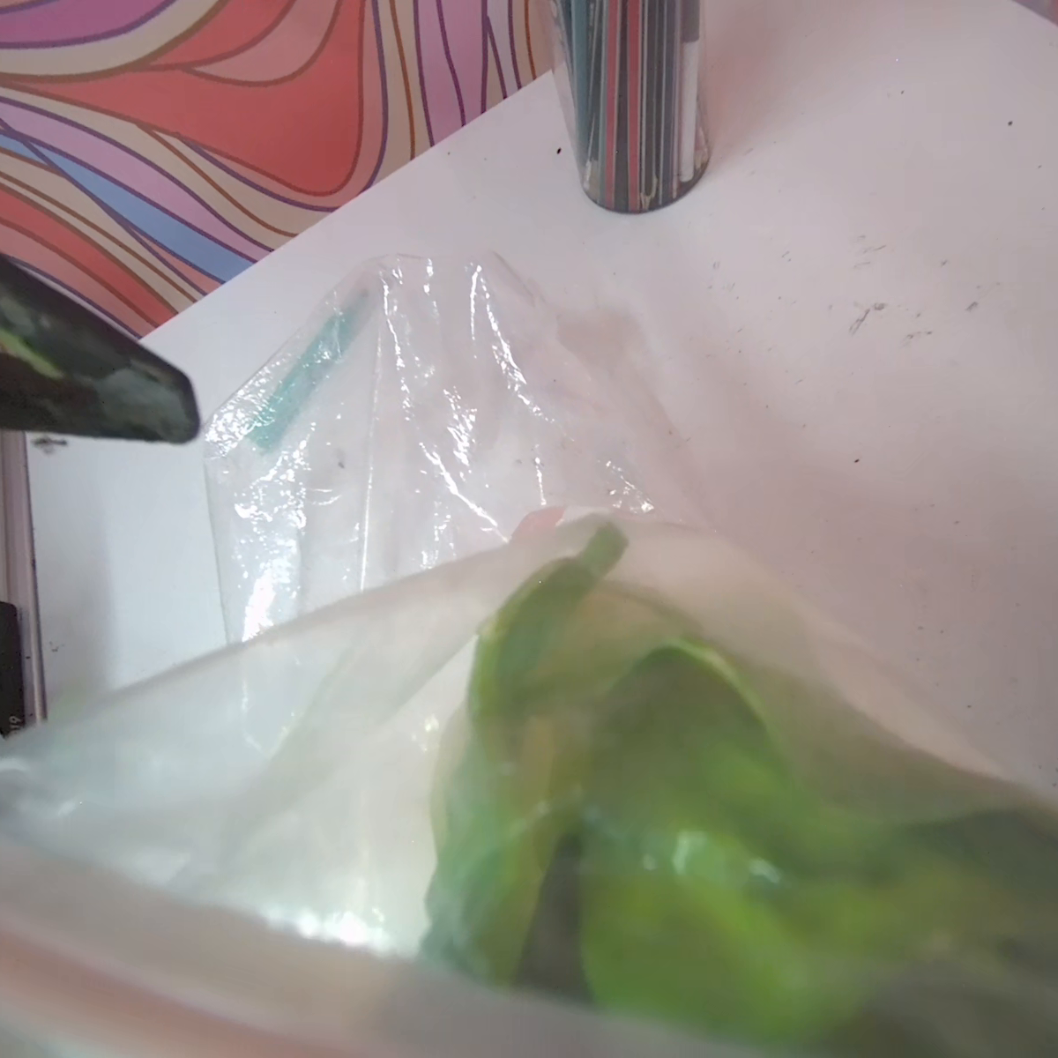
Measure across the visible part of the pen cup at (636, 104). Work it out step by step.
Real size ≈ 7.6 cm
Edge pixels: (564, 107), (699, 102)
Size in the image = sqrt((699 - 564)^2 + (107 - 102)^2) = 135 px
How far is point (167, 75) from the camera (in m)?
0.384
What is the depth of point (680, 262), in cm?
35.3
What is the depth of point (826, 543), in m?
0.276
